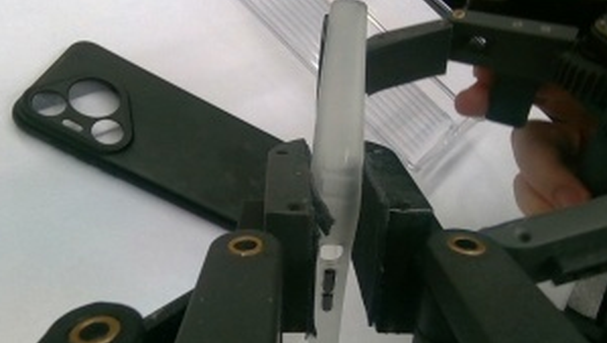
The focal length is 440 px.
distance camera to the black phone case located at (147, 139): 10.2 in
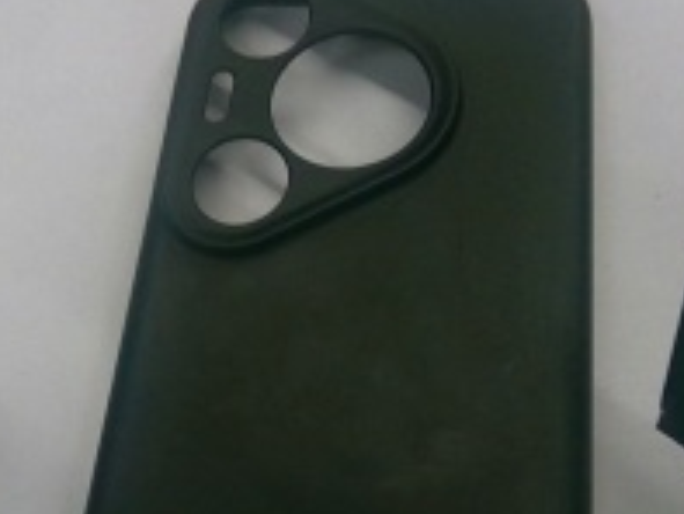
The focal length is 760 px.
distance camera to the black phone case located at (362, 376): 4.8 in
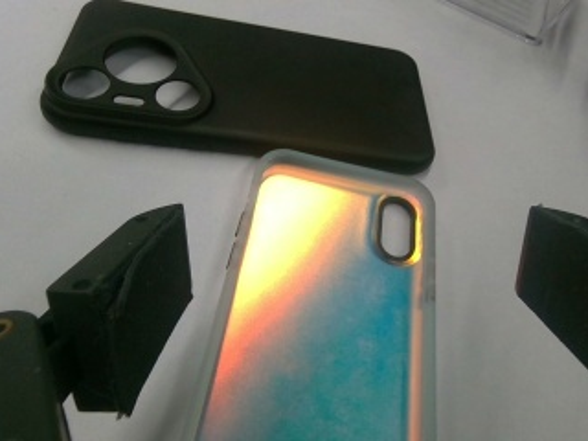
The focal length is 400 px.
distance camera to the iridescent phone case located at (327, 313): 5.6 in
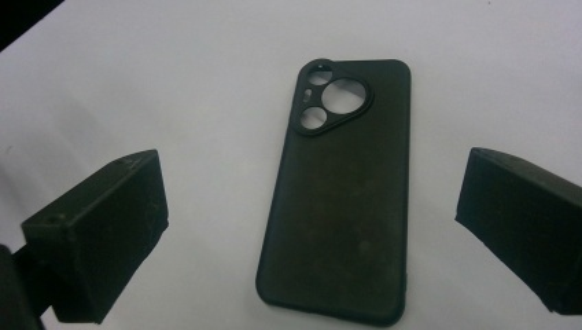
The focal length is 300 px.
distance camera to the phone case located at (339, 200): 6.7 in
